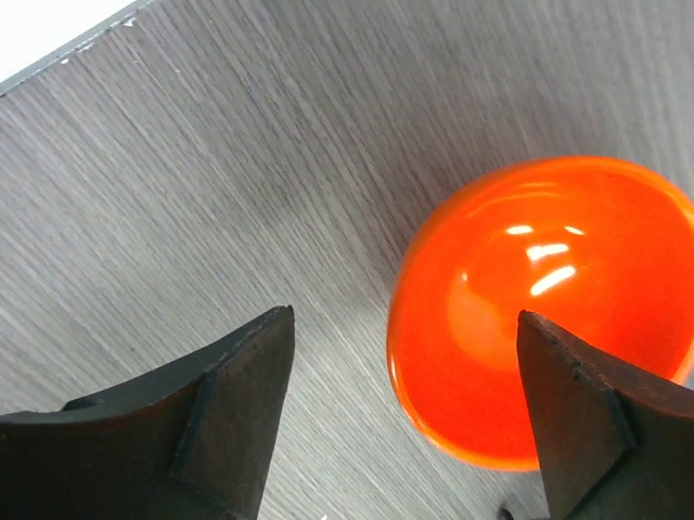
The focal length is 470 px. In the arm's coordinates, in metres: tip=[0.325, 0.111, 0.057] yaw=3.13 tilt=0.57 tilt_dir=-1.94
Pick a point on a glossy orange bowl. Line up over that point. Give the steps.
Glossy orange bowl: at (569, 238)
Going straight down, the gripper lands at: (404, 319)
Error right in the picture ≈ 0.062 m
Error up in the picture ≈ 0.020 m
Picture right, in the arm's axes = (cos(yaw), sin(yaw)) = (cos(3.13), sin(3.13)) = (-1.000, 0.012)
Picture up, in the arm's axes = (-sin(yaw), cos(yaw)) = (-0.012, -1.000)
Move = error right × picture right + error up × picture up = 0.062 × (-1.000, 0.012) + 0.020 × (-0.012, -1.000) = (-0.062, -0.019) m
Goal = tip + move = (0.325, 0.111) + (-0.062, -0.019) = (0.263, 0.092) m
Length of the move = √((-0.062)² + (-0.019)²) = 0.065 m
Lined up already (within 0.02 m)? 0.065 ≥ 0.02, so no
